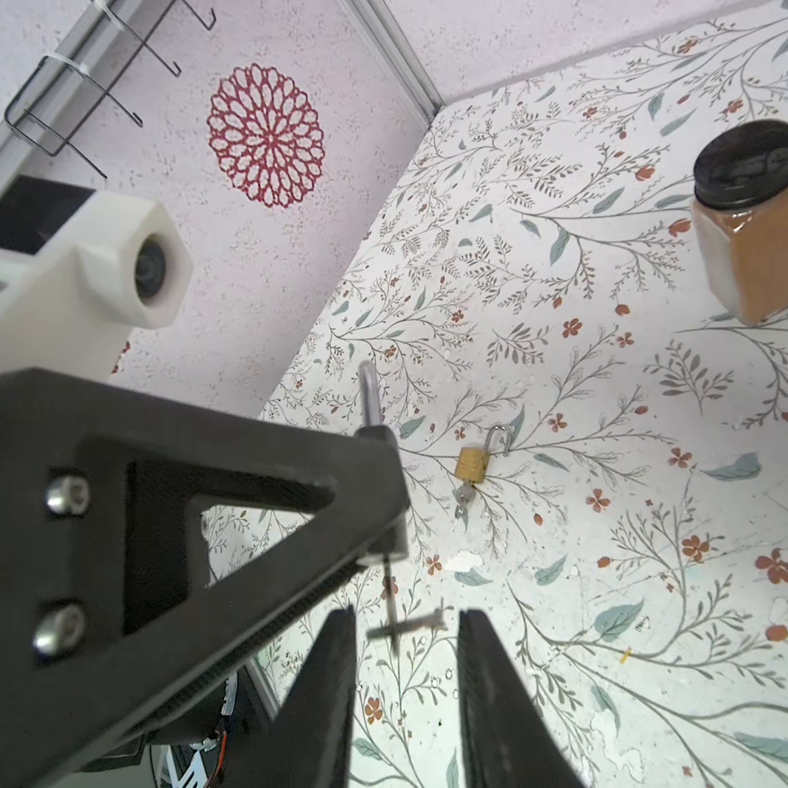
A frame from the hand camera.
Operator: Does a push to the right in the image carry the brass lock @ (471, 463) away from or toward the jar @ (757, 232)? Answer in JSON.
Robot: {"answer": "toward"}
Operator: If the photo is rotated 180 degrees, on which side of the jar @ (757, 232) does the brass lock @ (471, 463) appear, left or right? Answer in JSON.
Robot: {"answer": "right"}
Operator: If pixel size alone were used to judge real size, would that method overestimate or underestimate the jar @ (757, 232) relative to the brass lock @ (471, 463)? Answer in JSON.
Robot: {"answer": "overestimate"}
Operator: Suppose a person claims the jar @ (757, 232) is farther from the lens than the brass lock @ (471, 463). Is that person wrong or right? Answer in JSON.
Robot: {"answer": "wrong"}
